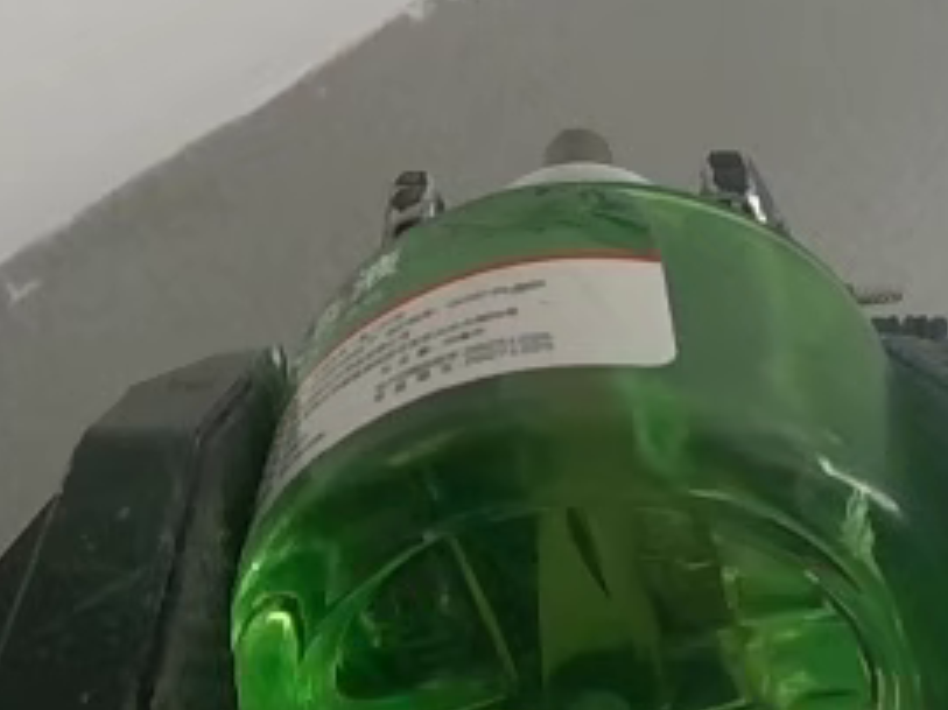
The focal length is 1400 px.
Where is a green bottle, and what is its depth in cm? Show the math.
Location: (599, 624)
Edge pixels: (239, 681), (896, 462)
Span in pixels = sqrt((896 - 239)^2 + (681 - 462)^2) = 693 px
True span: about 3.8 cm
Depth = focal length * true span / span in pixels = 1400 * 3.8 / 693 = 7.7 cm
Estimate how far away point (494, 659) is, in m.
0.07
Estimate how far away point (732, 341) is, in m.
0.07
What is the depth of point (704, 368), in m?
0.07
